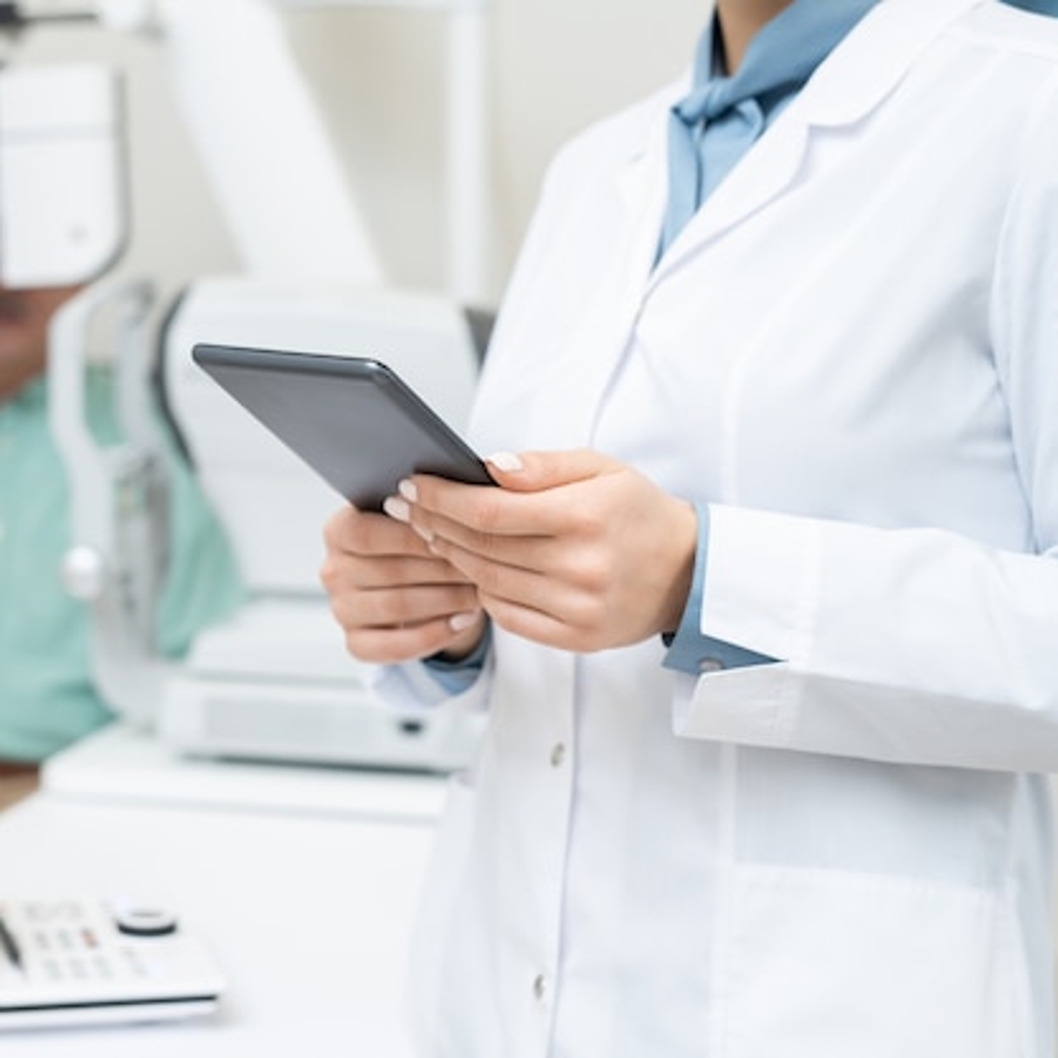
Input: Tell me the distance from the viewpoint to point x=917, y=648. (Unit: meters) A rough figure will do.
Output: Approximately 1.30m.
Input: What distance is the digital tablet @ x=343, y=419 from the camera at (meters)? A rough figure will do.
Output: Approximately 1.32m.
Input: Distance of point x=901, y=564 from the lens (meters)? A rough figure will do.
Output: Approximately 1.30m.
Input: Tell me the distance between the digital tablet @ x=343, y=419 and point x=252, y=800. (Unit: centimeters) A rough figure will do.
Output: Approximately 88cm.
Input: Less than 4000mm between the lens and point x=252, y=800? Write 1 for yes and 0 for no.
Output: 1
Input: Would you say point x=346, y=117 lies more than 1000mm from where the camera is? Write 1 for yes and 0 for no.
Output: 1
